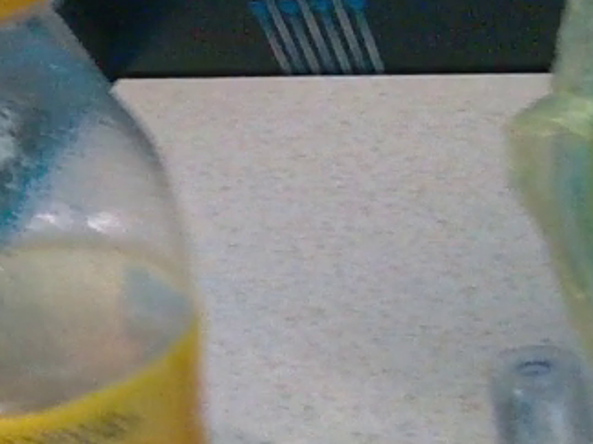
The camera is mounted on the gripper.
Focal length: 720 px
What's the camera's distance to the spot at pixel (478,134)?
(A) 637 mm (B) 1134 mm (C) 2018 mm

A

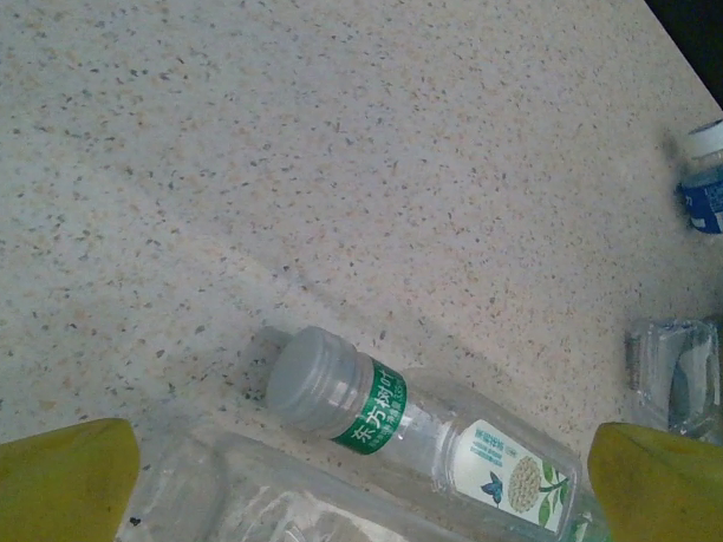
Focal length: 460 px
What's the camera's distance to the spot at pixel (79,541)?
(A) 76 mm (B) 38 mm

A

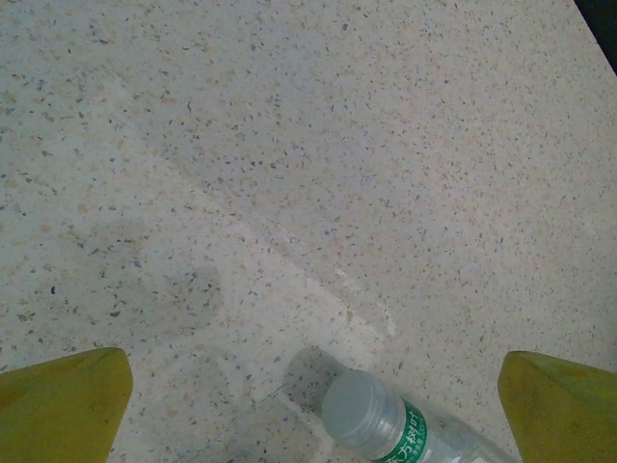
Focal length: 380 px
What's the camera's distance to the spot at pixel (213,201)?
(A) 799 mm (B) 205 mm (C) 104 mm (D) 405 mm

B

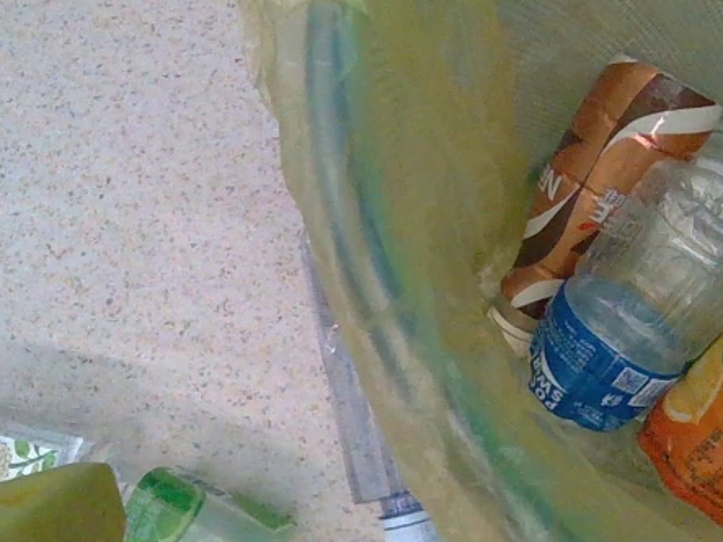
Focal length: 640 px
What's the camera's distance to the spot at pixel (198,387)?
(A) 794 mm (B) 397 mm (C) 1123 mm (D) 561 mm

B

